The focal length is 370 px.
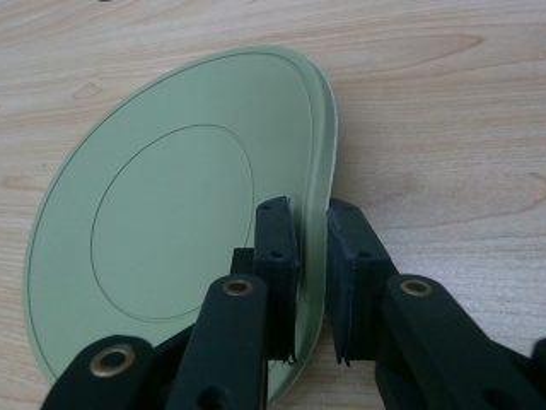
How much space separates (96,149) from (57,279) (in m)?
0.06

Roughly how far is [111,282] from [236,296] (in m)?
0.10

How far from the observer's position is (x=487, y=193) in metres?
0.12

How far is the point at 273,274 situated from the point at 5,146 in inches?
8.60

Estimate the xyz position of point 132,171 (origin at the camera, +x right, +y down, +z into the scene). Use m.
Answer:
(-0.065, -0.015, 0.170)

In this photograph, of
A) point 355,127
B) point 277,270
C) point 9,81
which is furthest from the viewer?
point 9,81

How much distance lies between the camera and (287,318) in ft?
0.25

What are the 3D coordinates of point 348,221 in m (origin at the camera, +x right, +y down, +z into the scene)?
(0.019, 0.004, 0.091)

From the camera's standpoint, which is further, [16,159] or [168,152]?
[16,159]

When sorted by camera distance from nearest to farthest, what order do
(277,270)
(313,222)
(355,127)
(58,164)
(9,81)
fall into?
(277,270)
(313,222)
(355,127)
(58,164)
(9,81)

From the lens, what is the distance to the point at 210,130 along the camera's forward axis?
0.541ft

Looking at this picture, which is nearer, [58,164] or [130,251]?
[130,251]

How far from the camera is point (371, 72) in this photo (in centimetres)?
15.4

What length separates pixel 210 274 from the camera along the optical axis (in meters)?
0.13

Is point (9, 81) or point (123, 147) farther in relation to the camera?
point (9, 81)

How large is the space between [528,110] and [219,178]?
0.379 feet

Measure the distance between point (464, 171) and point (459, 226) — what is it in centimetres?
2.0

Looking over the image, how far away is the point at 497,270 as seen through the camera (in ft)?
0.37

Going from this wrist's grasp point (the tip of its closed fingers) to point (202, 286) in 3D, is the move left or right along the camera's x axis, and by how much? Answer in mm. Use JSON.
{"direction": "left", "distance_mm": 33}

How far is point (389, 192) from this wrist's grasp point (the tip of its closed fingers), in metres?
0.04

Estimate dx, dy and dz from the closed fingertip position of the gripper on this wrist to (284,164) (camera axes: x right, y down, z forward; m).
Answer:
(-0.005, -0.021, 0.021)

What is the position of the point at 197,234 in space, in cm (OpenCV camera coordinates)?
(-2.9, 1.1, 14.1)

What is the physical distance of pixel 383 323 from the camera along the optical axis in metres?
0.07

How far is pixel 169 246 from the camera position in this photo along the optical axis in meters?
0.14

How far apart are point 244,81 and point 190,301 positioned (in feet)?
0.32

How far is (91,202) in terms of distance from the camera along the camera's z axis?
0.17m

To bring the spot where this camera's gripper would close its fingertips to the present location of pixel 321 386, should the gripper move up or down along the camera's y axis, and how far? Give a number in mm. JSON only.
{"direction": "down", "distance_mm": 50}
